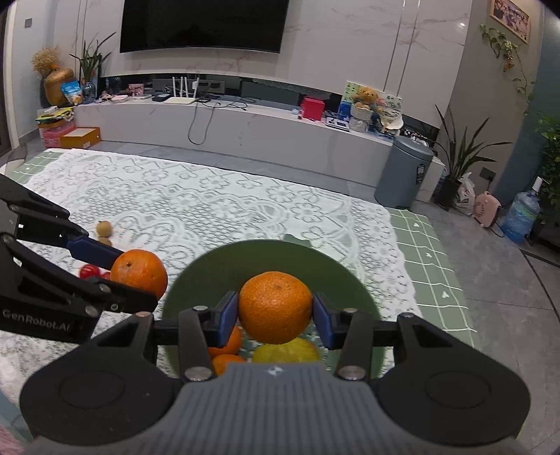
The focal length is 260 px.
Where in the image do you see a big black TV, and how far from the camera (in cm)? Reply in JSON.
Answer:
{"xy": [205, 25], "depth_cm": 120.3}

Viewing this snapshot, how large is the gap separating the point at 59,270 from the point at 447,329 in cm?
43.5

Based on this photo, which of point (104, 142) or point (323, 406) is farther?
point (104, 142)

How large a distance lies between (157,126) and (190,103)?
27.6cm

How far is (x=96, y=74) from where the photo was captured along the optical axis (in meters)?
1.457

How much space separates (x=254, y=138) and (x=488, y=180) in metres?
1.895

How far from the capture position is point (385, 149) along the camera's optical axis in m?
1.418

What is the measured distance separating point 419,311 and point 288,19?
1697mm

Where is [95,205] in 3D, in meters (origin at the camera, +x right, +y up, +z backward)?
(-0.340, 0.058, -0.406)

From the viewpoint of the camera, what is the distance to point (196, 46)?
1300mm

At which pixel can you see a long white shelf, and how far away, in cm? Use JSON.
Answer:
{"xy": [244, 129], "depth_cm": 148.2}

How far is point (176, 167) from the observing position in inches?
21.78

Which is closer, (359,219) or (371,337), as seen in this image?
(371,337)

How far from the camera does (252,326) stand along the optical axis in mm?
136

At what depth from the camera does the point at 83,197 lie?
0.418 meters

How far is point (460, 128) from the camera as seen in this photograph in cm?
139.5

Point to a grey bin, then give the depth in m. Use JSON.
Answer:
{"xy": [402, 172], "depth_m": 1.271}

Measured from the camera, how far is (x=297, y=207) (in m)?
0.494

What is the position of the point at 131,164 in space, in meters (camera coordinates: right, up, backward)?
(-0.342, 0.170, -0.539)

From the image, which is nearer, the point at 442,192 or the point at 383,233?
the point at 383,233
